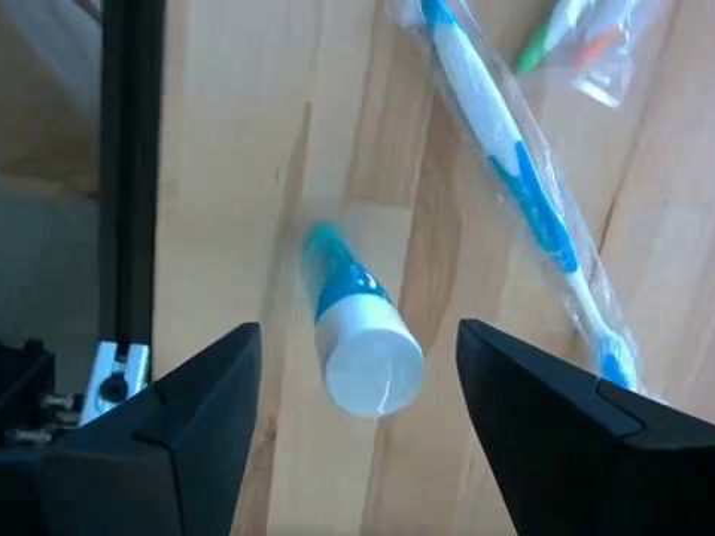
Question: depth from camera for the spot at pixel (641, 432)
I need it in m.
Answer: Roughly 0.064 m.

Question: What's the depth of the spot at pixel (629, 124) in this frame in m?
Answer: Roughly 0.195 m.

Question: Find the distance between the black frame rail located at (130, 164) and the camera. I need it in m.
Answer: Roughly 0.169 m.

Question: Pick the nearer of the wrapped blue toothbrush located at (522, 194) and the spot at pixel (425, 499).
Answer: The wrapped blue toothbrush located at (522, 194).

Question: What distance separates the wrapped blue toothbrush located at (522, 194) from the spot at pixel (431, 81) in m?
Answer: Roughly 0.055 m.

